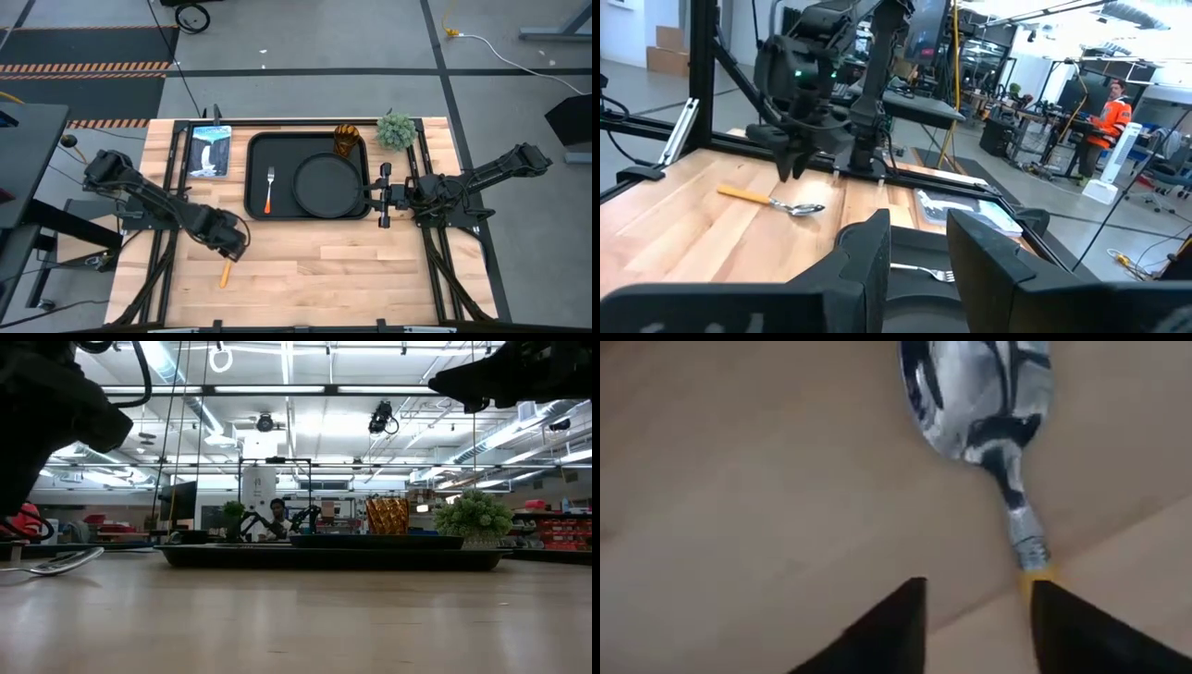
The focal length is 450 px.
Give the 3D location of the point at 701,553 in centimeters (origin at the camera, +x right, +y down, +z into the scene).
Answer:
(-6.8, 1.6, 16.7)

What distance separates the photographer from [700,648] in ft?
0.606

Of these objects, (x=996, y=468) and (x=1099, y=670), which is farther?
(x=996, y=468)

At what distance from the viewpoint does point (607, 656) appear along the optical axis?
0.186m

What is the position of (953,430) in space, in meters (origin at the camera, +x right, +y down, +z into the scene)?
(0.018, -0.024, 0.141)

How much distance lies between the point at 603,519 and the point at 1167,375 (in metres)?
0.193

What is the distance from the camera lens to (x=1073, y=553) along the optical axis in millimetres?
167

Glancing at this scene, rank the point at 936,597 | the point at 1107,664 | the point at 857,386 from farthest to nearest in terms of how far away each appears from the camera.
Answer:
the point at 936,597 → the point at 857,386 → the point at 1107,664

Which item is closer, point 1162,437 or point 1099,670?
point 1099,670

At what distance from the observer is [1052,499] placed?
15.7cm

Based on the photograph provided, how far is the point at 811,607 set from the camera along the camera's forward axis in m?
0.177

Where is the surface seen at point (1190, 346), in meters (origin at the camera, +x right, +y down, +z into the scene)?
(0.093, -0.051, 0.135)

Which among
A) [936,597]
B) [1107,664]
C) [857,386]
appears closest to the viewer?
[1107,664]

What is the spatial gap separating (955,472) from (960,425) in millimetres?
19

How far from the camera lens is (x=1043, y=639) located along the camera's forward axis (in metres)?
0.090

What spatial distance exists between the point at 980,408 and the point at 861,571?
0.245 feet

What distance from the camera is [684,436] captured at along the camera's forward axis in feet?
0.490

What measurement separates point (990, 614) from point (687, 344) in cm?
14.0

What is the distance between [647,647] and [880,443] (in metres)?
0.124

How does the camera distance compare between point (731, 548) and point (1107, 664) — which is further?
point (731, 548)

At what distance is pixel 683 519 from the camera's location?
161mm

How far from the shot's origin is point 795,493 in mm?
157

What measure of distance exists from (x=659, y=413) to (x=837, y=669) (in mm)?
117
